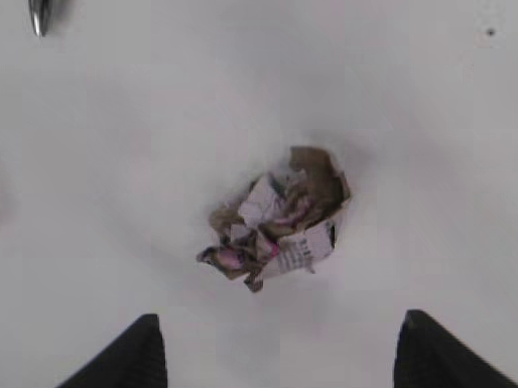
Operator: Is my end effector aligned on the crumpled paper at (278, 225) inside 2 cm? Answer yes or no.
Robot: yes
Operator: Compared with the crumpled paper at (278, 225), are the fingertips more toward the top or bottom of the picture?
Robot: The fingertips are nearer the bottom of the picture than the crumpled paper at (278, 225).
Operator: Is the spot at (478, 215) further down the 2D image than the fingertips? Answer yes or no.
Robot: No.
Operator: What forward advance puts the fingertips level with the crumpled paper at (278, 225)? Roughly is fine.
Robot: 4 cm from the fingertips.
